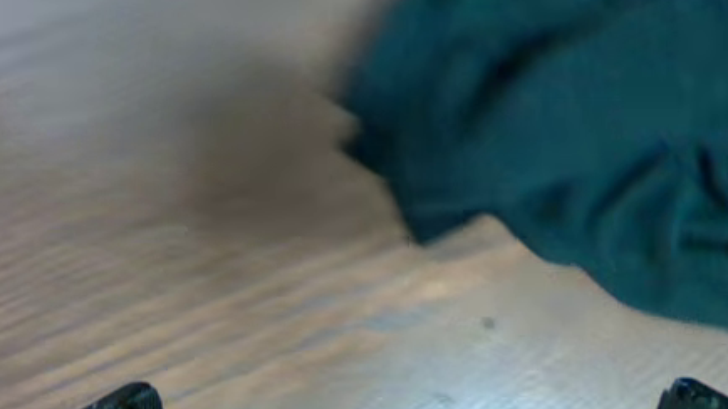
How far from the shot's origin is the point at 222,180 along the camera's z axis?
264mm

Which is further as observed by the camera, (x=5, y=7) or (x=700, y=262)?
(x=5, y=7)

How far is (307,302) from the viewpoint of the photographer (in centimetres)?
25.0

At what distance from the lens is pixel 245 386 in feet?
0.794

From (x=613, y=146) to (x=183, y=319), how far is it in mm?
211

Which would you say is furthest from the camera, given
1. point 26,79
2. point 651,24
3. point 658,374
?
point 26,79

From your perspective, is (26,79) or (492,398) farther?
(26,79)

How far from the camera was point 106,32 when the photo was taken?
284 millimetres

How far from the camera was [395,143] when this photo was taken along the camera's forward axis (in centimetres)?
26.4

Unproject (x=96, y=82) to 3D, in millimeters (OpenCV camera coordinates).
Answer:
(-129, -59, 278)

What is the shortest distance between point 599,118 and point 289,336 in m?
0.173

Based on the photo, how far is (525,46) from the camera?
0.895ft

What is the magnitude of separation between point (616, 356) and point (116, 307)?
0.746 feet

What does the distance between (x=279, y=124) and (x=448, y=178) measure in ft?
0.282

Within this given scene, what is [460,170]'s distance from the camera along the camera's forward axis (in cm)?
25.6

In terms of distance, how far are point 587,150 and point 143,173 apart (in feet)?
0.683

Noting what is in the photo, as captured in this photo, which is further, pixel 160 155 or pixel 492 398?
pixel 160 155

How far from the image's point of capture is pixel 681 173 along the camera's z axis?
24.6 centimetres

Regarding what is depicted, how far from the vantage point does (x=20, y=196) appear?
0.265m

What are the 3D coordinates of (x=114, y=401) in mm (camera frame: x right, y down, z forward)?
(-37, 30, 85)

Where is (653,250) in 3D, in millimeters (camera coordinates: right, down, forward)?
(135, 21, 242)

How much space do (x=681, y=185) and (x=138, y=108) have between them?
0.263m

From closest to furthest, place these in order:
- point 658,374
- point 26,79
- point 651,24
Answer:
point 658,374 < point 651,24 < point 26,79
